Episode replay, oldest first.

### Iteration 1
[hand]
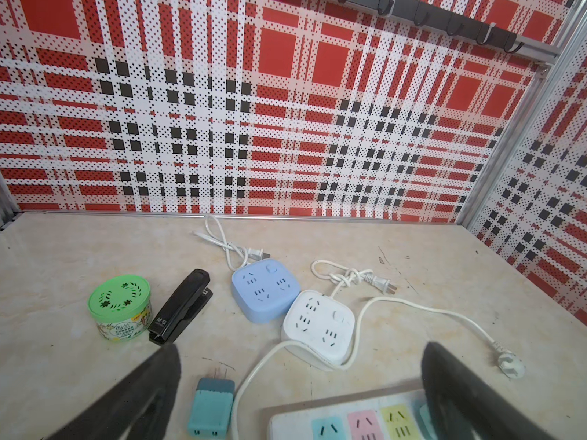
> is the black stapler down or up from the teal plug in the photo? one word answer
up

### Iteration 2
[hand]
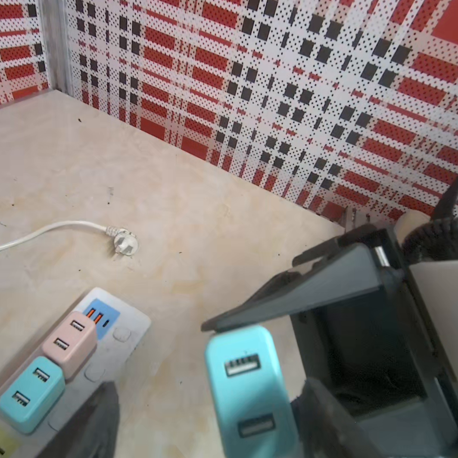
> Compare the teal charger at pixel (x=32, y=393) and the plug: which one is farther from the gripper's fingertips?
teal charger
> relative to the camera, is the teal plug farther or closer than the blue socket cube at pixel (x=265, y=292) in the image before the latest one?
closer
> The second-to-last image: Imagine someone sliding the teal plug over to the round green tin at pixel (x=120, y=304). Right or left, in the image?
left
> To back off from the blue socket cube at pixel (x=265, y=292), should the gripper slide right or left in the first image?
right
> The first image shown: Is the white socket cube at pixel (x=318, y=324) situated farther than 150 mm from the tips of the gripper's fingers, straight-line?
yes
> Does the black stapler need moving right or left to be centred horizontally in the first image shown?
right
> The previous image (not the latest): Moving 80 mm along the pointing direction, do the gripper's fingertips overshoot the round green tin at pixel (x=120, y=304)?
no
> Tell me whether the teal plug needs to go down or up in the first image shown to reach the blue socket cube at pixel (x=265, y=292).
up
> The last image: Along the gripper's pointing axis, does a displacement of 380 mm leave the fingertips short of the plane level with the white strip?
no
